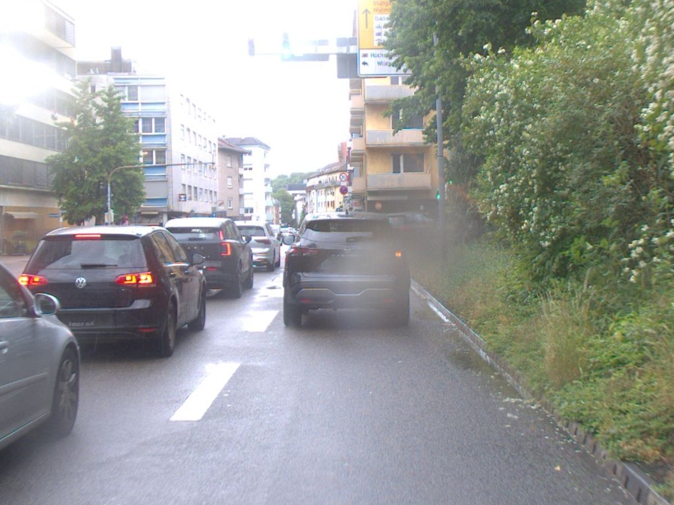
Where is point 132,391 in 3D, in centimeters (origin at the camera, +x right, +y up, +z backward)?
(-185, -119, -885)

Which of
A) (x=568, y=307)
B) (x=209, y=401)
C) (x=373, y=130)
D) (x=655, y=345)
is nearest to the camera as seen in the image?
(x=655, y=345)

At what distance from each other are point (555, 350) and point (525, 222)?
454 cm

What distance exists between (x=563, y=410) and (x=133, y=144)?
231ft

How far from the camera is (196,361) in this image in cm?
1060

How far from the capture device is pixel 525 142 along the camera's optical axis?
11.1 meters

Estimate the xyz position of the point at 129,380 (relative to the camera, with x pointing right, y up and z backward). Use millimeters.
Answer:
(-2045, -1203, -9680)

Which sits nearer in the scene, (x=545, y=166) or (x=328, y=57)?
(x=545, y=166)

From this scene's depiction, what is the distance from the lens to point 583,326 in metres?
8.65

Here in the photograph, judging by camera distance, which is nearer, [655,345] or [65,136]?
[655,345]

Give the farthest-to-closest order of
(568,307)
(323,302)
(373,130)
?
(373,130) → (323,302) → (568,307)

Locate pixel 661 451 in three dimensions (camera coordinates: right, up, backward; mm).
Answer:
(1932, -1134, -5756)

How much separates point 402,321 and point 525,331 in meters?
4.08

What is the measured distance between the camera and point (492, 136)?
37.5 ft

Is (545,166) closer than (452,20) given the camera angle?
Yes

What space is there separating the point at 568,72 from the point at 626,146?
930 mm

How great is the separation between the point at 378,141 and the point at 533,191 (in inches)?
2192

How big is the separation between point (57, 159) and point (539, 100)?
65256 millimetres

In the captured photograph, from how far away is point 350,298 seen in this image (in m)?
13.0

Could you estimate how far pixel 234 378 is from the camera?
369 inches

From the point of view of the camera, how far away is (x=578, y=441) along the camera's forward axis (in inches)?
273

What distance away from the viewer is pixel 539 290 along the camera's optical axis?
10928mm

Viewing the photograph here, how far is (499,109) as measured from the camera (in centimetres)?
1165
